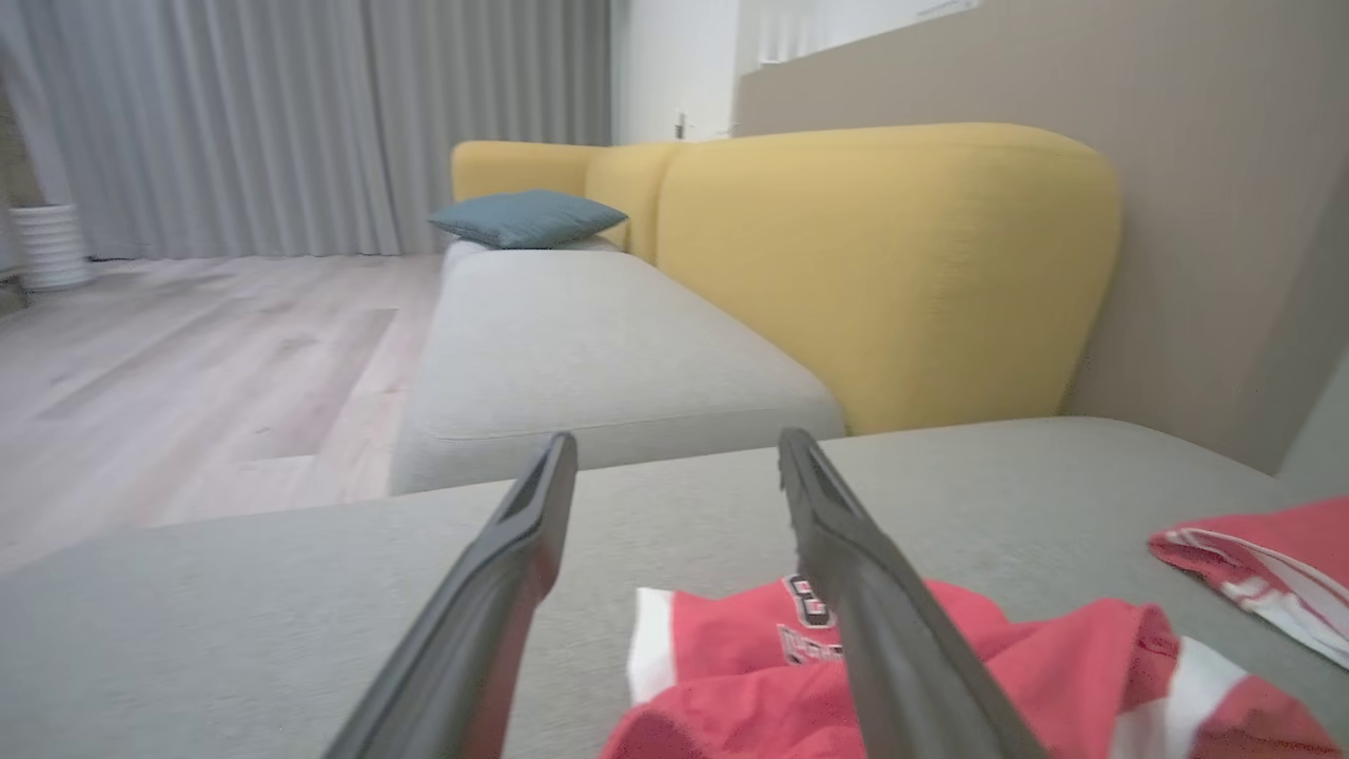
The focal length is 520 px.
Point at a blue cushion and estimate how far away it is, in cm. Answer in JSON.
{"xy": [528, 215], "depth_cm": 156.8}
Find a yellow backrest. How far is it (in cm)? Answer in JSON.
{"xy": [886, 265], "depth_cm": 65.2}
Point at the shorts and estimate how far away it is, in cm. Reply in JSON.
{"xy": [718, 655], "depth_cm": 20.3}
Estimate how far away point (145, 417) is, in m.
1.186
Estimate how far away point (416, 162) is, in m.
3.115
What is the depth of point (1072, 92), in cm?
70.4
